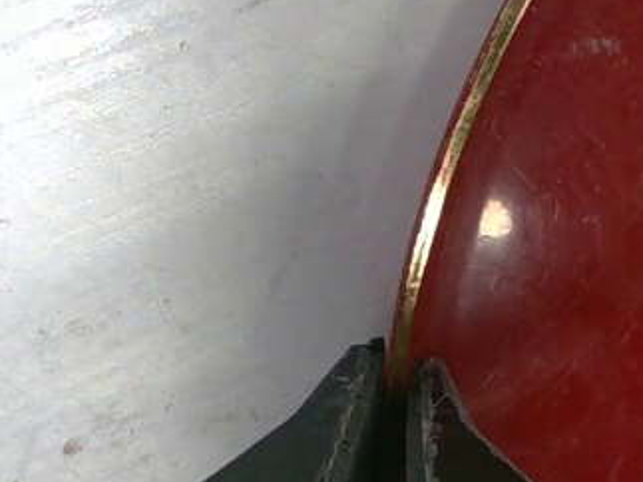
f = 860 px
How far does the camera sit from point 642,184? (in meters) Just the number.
0.144
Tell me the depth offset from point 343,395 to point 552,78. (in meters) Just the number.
0.020
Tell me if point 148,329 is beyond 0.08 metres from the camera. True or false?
True
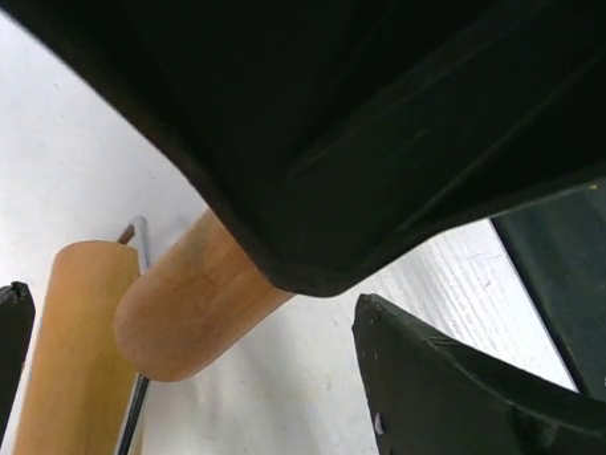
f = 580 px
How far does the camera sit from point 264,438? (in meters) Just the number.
0.234
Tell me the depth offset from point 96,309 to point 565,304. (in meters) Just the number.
0.066
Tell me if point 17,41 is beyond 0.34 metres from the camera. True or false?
False
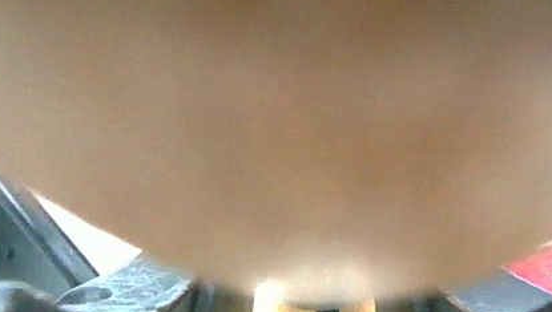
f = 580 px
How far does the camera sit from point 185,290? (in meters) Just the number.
0.082
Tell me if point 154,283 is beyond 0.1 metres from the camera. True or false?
False
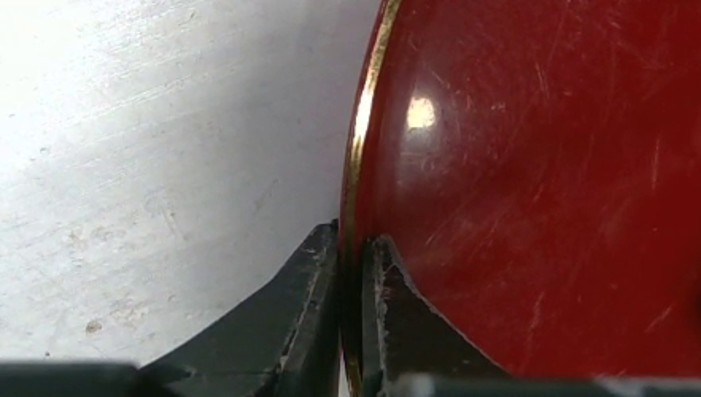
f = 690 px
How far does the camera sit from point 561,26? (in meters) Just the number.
0.139
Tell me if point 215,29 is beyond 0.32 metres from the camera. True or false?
False
